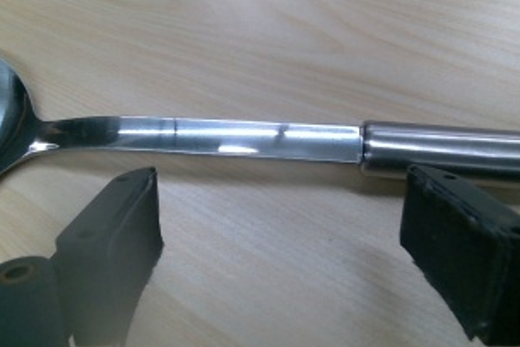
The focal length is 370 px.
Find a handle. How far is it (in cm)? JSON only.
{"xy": [486, 154], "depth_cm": 12.9}
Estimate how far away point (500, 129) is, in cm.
14.5
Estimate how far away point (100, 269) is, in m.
0.065
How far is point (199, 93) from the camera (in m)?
0.173
